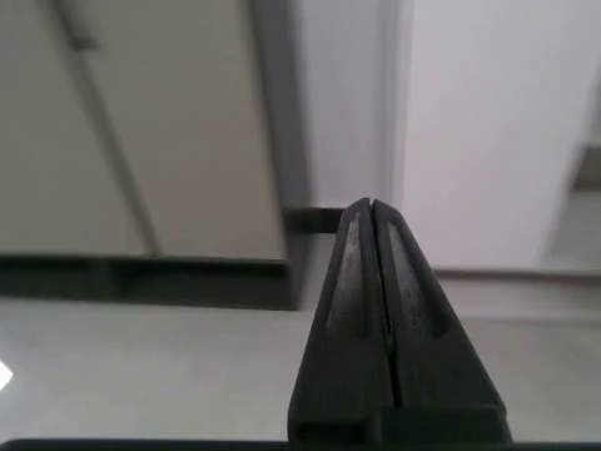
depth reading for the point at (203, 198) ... 0.645 meters.
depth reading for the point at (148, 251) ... 0.737 meters.
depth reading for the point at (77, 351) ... 0.778 meters.
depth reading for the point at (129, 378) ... 0.718 meters.
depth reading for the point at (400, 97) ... 0.498 meters.
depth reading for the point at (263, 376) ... 0.689 meters.
